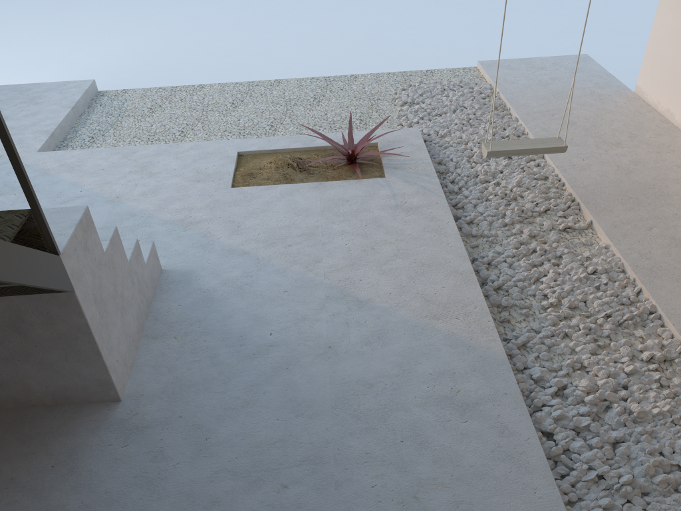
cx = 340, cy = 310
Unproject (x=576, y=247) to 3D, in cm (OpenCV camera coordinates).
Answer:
(134, -36, 333)

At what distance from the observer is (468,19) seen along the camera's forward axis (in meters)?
9.44

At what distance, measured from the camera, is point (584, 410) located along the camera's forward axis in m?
2.37

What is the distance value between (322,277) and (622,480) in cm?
164

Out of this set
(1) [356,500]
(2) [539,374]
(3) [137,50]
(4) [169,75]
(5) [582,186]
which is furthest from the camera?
(3) [137,50]

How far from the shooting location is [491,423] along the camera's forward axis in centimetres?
227

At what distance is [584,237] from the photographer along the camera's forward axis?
11.2 ft

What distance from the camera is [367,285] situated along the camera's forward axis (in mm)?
2973

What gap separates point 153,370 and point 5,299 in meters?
0.69

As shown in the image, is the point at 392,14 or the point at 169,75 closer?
the point at 169,75

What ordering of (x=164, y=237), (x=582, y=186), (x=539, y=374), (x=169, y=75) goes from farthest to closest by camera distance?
(x=169, y=75), (x=582, y=186), (x=164, y=237), (x=539, y=374)

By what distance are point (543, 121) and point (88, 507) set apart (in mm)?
4122

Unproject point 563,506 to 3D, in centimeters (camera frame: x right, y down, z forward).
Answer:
(75, 66, 199)

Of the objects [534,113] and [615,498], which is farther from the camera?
[534,113]

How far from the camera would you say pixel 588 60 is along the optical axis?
5.59 meters

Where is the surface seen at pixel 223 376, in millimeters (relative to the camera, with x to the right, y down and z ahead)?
(-504, 283, 2523)

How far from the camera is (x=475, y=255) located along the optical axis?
3.32 m

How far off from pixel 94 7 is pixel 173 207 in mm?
9935

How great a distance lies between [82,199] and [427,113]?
2.77 meters

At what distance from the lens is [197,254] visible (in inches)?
128

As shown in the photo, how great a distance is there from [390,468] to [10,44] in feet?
34.3

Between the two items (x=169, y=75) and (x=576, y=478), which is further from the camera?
(x=169, y=75)

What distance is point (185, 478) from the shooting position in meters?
2.14
